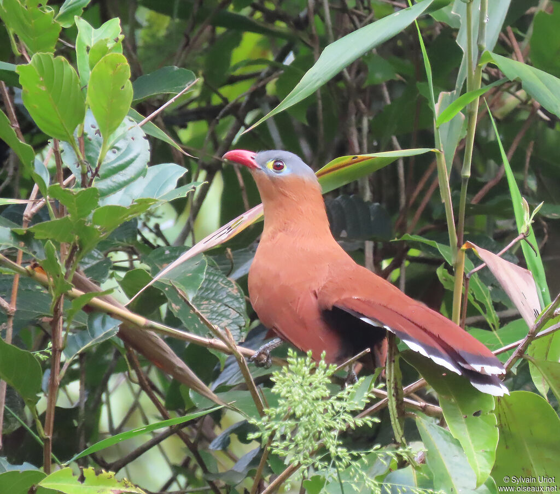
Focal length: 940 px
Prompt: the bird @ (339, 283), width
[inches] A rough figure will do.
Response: ~3in

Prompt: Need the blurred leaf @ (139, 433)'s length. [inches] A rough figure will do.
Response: ~4in

